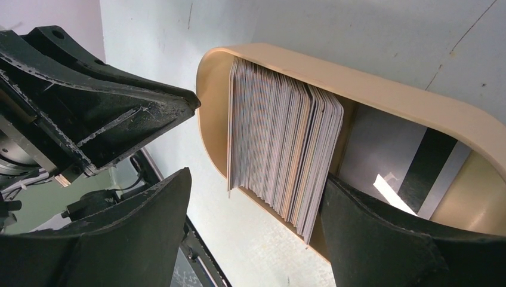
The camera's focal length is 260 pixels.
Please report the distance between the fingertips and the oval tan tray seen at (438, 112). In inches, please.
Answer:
3.7
